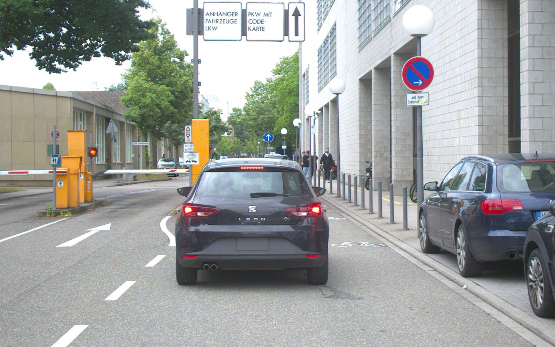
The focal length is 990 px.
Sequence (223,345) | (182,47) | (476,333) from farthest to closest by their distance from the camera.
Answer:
(182,47), (476,333), (223,345)

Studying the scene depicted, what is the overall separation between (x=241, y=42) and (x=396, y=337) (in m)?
18.9

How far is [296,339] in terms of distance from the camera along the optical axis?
823 centimetres

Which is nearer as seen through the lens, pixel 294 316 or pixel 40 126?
pixel 294 316

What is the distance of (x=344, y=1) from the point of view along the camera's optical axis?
5537 centimetres

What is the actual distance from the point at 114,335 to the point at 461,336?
2.93 m

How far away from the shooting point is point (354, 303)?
1018 centimetres

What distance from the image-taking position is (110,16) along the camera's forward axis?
1459 inches

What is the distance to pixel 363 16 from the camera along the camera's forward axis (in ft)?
148

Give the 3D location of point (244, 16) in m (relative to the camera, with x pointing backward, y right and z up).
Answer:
(-26.52, -0.83, 4.08)

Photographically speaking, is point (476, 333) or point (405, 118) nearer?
point (476, 333)

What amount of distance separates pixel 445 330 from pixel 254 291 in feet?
9.44

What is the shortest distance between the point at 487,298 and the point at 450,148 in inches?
571

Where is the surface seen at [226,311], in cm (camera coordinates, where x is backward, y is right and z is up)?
(-967, -48, -137)

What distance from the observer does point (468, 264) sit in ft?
39.0

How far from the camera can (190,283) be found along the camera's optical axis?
10827mm

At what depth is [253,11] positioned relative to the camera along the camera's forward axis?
1051 inches

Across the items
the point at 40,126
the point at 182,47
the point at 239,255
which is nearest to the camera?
the point at 239,255

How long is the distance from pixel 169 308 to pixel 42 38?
32608 millimetres

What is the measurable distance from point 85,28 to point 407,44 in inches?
588

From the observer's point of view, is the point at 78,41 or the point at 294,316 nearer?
the point at 294,316

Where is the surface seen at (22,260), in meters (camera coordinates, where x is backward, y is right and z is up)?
(-14.30, -3.65, -1.29)

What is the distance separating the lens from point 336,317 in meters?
9.27
